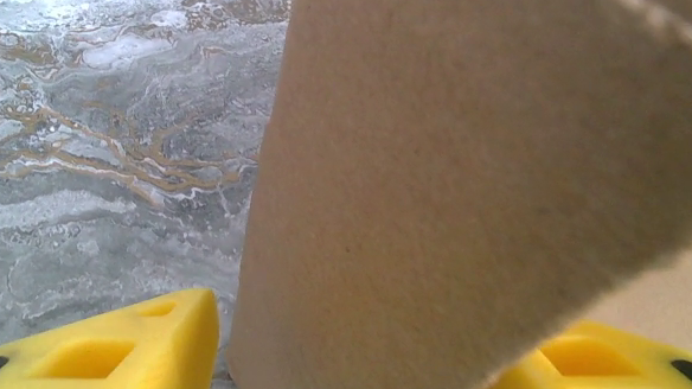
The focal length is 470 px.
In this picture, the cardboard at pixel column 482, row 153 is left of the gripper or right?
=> right
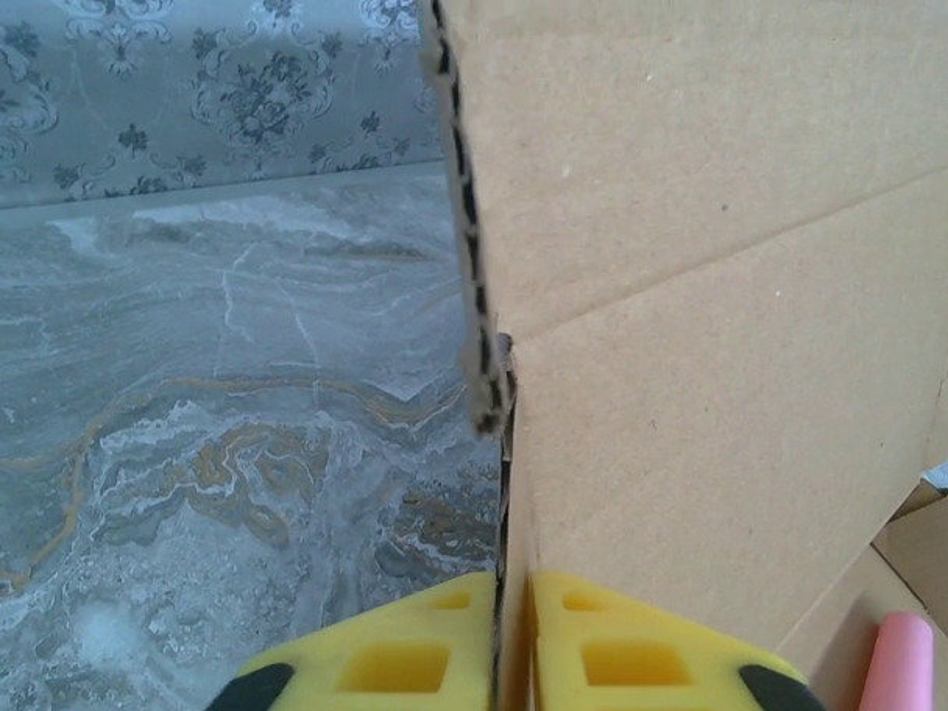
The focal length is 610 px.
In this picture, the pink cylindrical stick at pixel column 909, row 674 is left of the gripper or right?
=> right
